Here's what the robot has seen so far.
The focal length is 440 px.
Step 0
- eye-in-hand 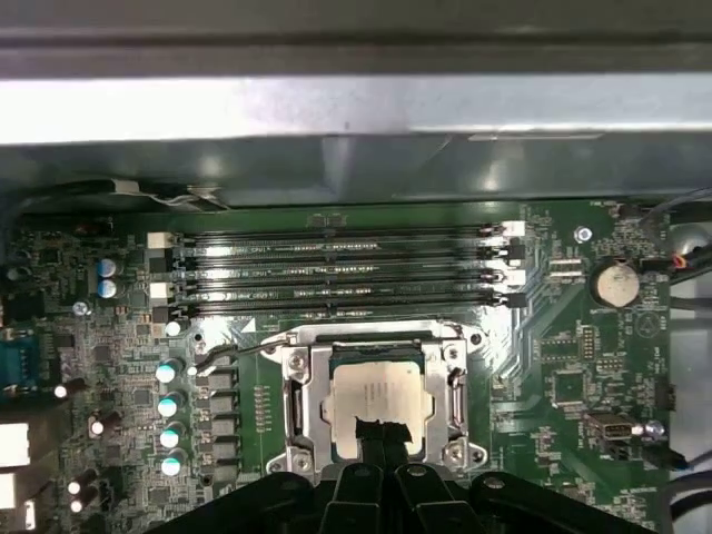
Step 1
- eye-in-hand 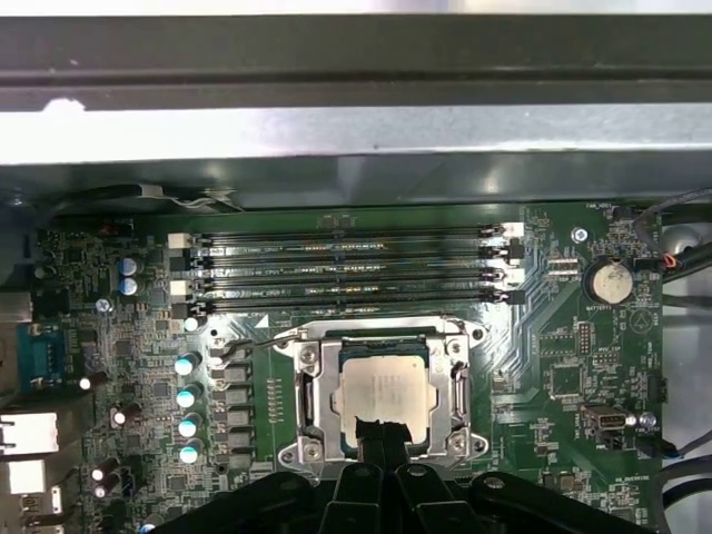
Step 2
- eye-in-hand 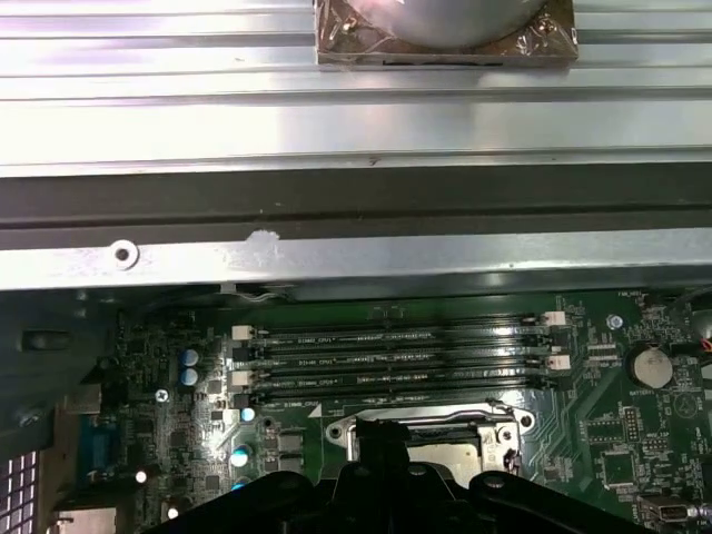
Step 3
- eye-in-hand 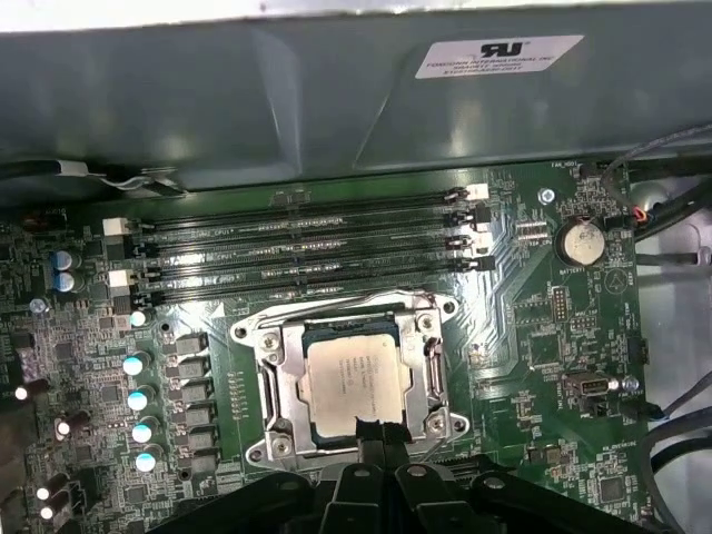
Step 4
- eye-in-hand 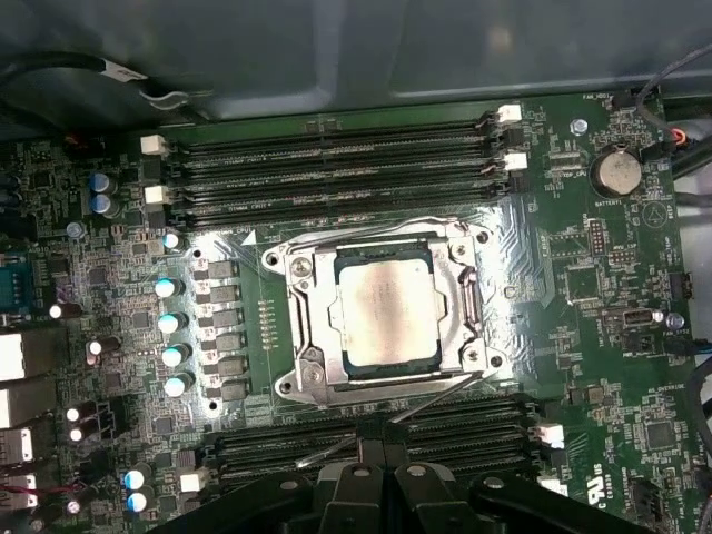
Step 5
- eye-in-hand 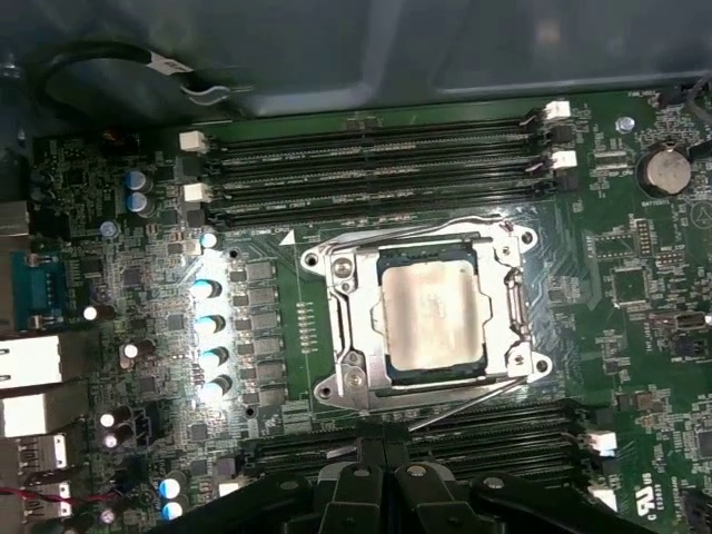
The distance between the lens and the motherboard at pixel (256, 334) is 7.3 in.
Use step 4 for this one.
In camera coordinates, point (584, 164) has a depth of 8.1 in.
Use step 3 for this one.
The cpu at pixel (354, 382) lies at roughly 7.6 in from the camera.
